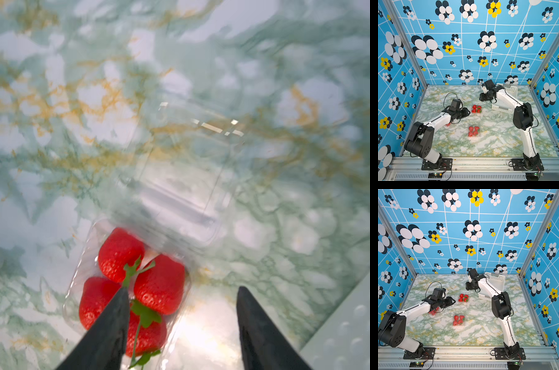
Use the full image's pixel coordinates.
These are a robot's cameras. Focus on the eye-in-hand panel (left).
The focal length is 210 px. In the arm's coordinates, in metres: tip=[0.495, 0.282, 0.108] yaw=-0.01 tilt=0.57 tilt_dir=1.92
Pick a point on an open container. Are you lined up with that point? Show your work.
Open container: at (91, 237)
Going straight down, the gripper lands at: (200, 250)
Offset right in the image ≈ -0.110 m
Offset up in the image ≈ 0.005 m
Image right, in the arm's axes = (cos(yaw), sin(yaw)) = (cos(-0.01), sin(-0.01)) = (1.000, -0.010)
Image up, in the arm's axes = (-sin(yaw), cos(yaw)) = (0.010, 1.000)
Move = offset right × image right + offset up × image up = -0.110 × (1.000, -0.010) + 0.005 × (0.010, 1.000) = (-0.110, 0.006) m
New position = tip + move = (0.495, 0.282) + (-0.110, 0.006) = (0.385, 0.288) m
Distance to move = √((-0.110)² + 0.006²) = 0.110 m
Lined up (within 0.02 m)? 0.110 ≥ 0.02, so no
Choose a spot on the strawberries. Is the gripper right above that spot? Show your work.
Strawberries: at (119, 252)
Going straight down, the gripper lands at: (200, 250)
Offset right in the image ≈ -0.065 m
Offset up in the image ≈ -0.001 m
Image right, in the arm's axes = (cos(yaw), sin(yaw)) = (cos(-0.01), sin(-0.01)) = (1.000, -0.010)
Image up, in the arm's axes = (-sin(yaw), cos(yaw)) = (0.010, 1.000)
Move = offset right × image right + offset up × image up = -0.065 × (1.000, -0.010) + (-0.001) × (0.010, 1.000) = (-0.065, 0.000) m
New position = tip + move = (0.495, 0.282) + (-0.065, 0.000) = (0.430, 0.282) m
Distance to move = √((-0.065)² + 0.000²) = 0.065 m
Lined up (within 0.02 m)? 0.065 ≥ 0.02, so no
